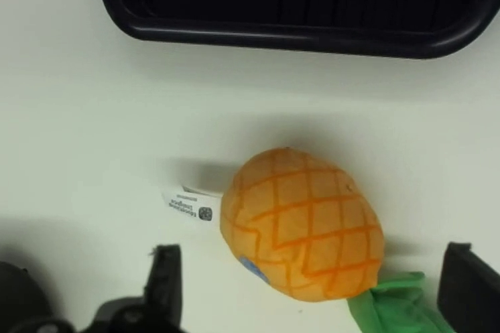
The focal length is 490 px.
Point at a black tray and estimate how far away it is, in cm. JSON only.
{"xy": [389, 9], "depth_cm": 29.7}
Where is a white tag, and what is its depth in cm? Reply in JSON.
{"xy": [198, 204], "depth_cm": 34.6}
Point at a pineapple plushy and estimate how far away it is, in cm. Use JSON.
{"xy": [299, 221], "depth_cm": 26.5}
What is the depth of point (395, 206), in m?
0.324
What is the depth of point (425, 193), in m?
0.317
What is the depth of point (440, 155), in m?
0.309
